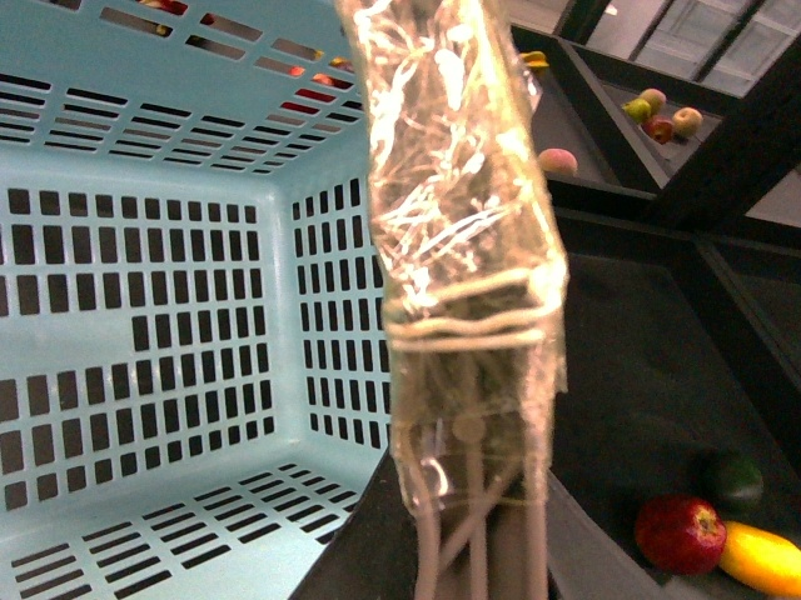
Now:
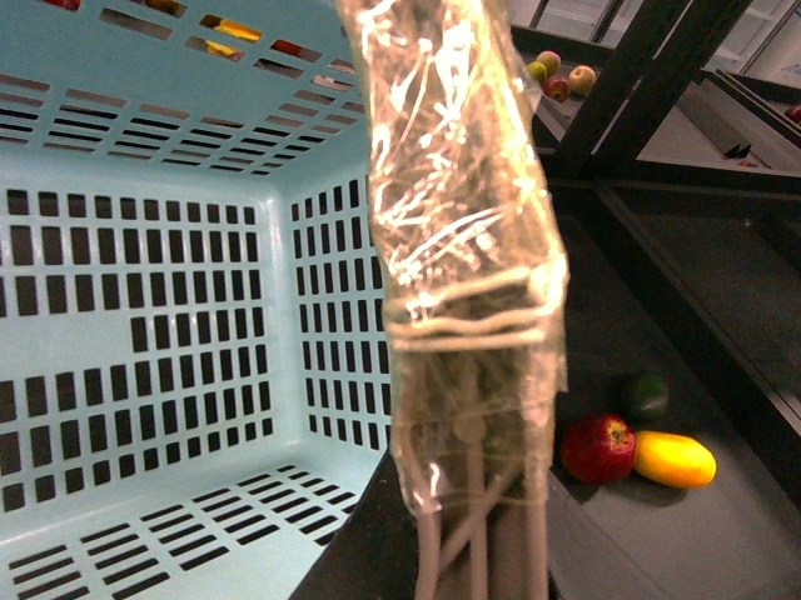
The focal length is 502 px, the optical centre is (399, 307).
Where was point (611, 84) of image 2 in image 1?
[731, 135]
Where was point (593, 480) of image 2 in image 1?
[670, 568]
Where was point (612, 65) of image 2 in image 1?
[738, 115]
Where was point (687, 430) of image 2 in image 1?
[780, 527]
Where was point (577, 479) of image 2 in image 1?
[651, 563]
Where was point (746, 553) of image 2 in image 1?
out of view
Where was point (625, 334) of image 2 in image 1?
[713, 404]
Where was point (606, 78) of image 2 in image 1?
[730, 127]
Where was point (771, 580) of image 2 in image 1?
out of view
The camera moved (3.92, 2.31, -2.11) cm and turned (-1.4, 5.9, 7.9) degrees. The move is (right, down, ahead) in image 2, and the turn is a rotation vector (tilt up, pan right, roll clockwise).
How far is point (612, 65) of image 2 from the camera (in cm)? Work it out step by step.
Match in image 1: (738, 115)
Lens distortion: small
Corrected for the turn = (738, 115) rotated by (1.4, -5.9, -7.9) degrees = (642, 73)
Parallax in x = 642 − 612 = 30 px
Pixels from centre = 642 − 399 = 243 px
Depth = (focal length × move right − pixels from centre × move ahead) ÷ parallax = (502 × 3.92 − 243 × (-2.11)) ÷ 30 = (1967.84 − (-512.73)) ÷ 30 = 2480.57 ÷ 30 = 82.7 cm
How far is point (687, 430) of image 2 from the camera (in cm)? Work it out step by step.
Match in image 1: (780, 527)
Lens distortion: small
Corrected for the turn = (780, 527) rotated by (1.4, -5.9, -7.9) degrees = (724, 451)
Parallax in x = 724 − 687 = 37 px
Pixels from centre = 724 − 399 = 325 px
Depth = (focal length × move right − pixels from centre × move ahead) ÷ parallax = (502 × 3.92 − 325 × (-2.11)) ÷ 37 = (1967.84 − (-685.75)) ÷ 37 = 2653.59 ÷ 37 = 71.7 cm
